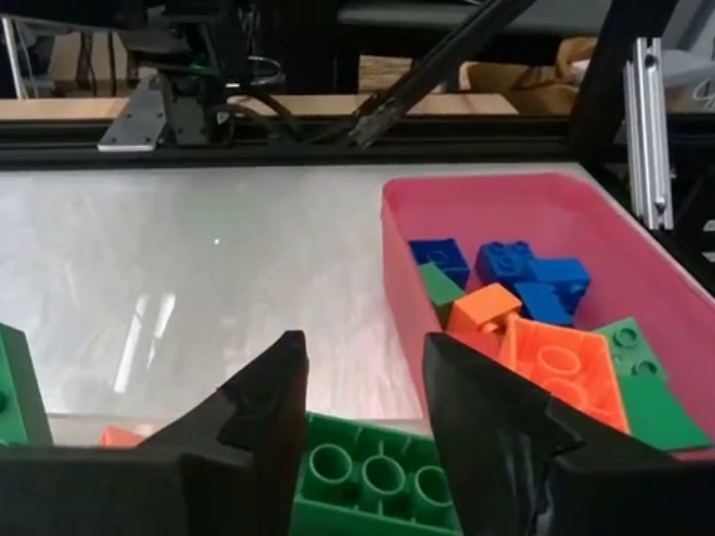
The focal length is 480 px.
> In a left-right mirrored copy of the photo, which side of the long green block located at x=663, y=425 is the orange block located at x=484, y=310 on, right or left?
Right.
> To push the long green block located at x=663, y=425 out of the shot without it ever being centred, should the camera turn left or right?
Left.
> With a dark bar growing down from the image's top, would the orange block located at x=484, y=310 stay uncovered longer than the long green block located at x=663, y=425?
No.
